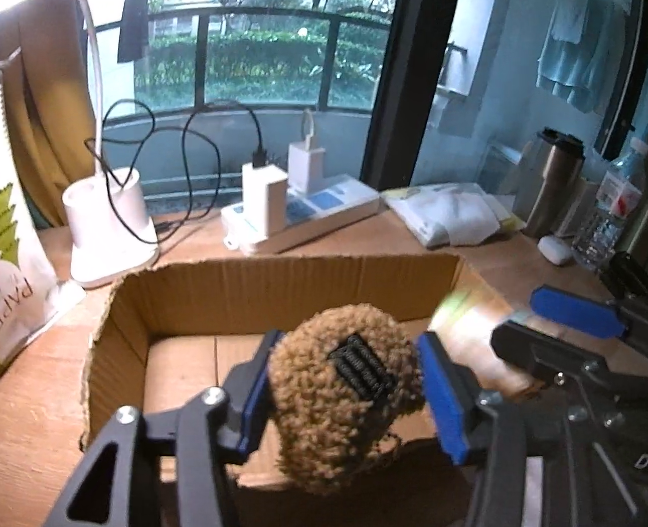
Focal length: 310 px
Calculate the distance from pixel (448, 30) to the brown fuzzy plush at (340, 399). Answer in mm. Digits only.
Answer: 499
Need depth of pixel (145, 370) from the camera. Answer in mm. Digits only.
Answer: 187
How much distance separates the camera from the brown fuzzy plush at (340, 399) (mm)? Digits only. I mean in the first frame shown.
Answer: 87
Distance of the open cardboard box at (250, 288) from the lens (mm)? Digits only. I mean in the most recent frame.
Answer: 203
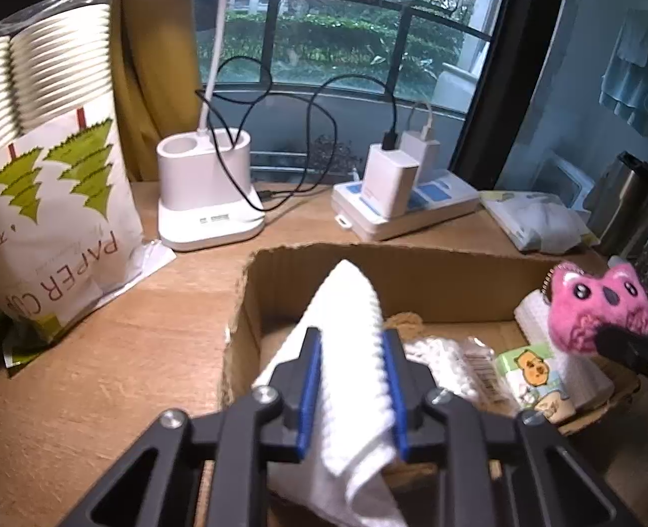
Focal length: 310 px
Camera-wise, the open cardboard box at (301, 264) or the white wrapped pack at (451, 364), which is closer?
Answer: white wrapped pack
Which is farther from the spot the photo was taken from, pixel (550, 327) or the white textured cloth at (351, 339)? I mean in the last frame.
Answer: pixel (550, 327)
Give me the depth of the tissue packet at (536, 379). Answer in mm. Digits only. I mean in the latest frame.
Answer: 163
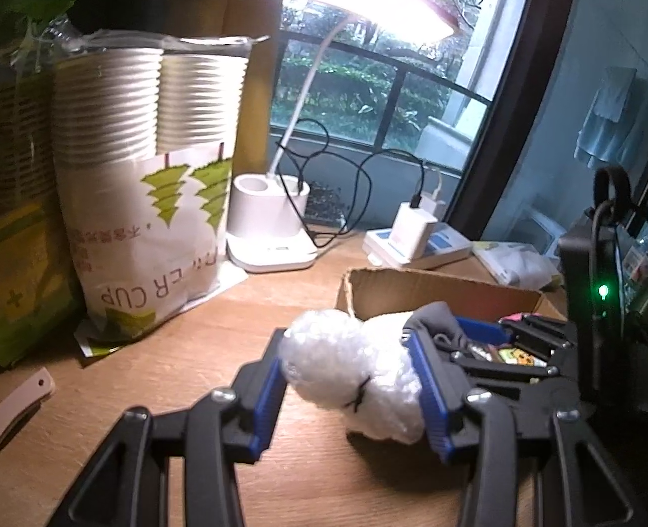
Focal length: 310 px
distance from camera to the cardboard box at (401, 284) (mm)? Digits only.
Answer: 271
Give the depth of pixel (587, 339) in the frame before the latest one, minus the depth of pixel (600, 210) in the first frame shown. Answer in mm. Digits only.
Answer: -200
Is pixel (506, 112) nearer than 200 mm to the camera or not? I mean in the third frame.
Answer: Nope.
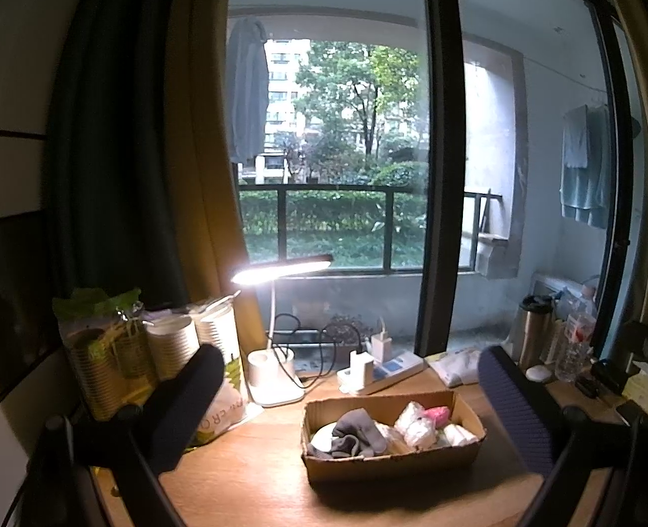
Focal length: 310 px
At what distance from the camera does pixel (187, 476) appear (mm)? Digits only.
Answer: 341
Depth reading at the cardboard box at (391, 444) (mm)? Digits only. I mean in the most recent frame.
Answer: 374
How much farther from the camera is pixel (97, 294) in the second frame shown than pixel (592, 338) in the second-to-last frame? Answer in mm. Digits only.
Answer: 92
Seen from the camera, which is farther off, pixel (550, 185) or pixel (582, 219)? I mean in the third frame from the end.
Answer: pixel (550, 185)
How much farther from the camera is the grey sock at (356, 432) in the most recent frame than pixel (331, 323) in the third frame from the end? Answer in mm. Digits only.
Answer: 272
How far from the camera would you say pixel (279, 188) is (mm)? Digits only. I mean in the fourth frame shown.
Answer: 705
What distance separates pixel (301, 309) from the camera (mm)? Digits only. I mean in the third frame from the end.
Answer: 210
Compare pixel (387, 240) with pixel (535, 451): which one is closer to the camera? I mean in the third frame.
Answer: pixel (535, 451)
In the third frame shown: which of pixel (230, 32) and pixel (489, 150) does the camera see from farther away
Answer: pixel (489, 150)
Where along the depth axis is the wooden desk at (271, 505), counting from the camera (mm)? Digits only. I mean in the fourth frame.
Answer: 315
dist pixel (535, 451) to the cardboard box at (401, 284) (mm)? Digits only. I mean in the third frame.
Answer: 218
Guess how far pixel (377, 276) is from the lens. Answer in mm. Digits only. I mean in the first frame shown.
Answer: 221
